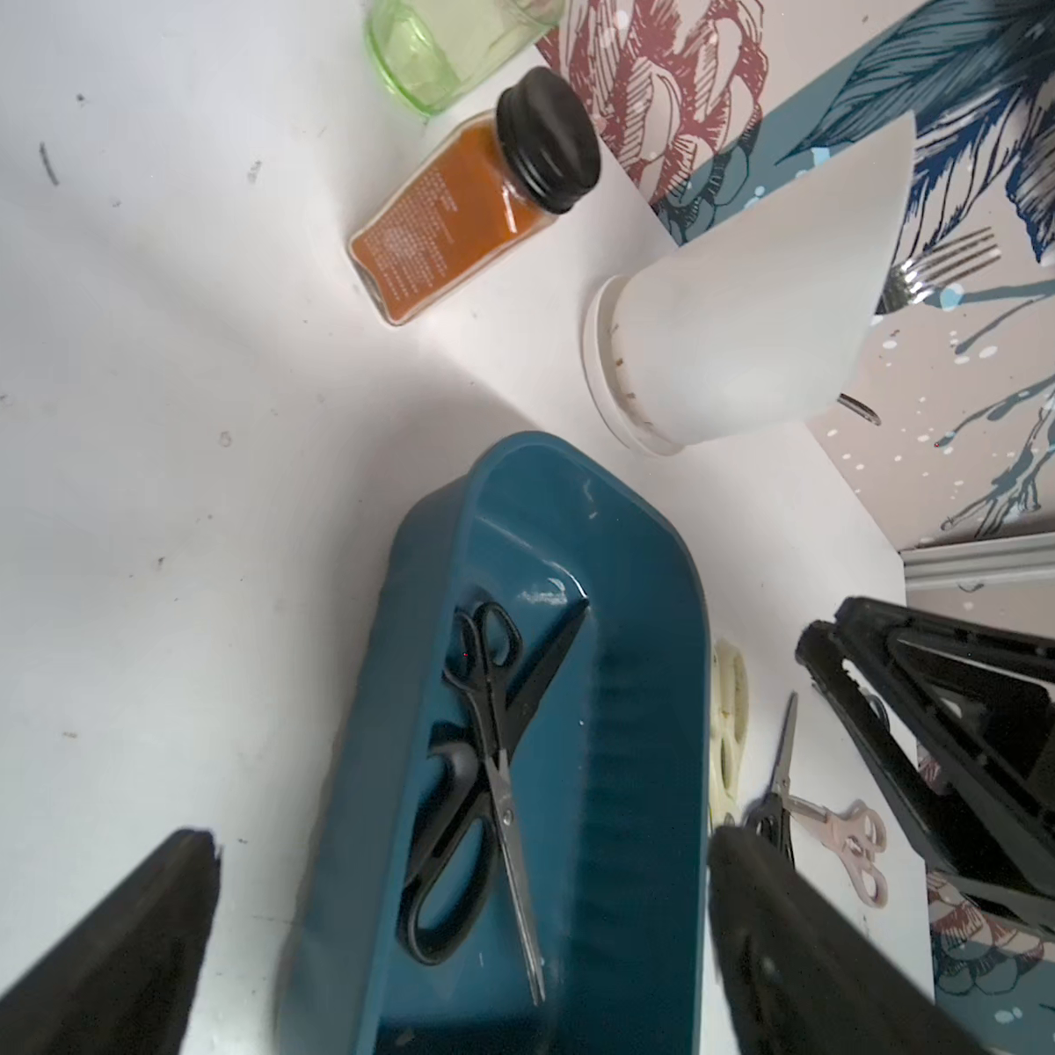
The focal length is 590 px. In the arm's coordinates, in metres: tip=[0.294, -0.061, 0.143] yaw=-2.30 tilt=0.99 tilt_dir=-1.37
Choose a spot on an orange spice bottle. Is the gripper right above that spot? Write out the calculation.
Orange spice bottle: pixel (506, 173)
Where the gripper would land: (188, 771)
Gap right in the picture ≈ 0.057 m
Gap up in the picture ≈ 0.189 m
Picture right, in the arm's axes = (cos(yaw), sin(yaw)) = (cos(-2.30), sin(-2.30)) = (-0.666, -0.746)
Picture up, in the arm's axes = (-sin(yaw), cos(yaw)) = (0.746, -0.666)
Move = gap right × picture right + gap up × picture up = 0.057 × (-0.666, -0.746) + 0.189 × (0.746, -0.666) = (0.103, -0.168) m
Target = tip + move = (0.294, -0.061) + (0.103, -0.168) = (0.397, -0.229) m
Distance to move = √(0.103² + (-0.168)²) = 0.197 m
Lined up (within 0.02 m)? 0.197 ≥ 0.02, so no
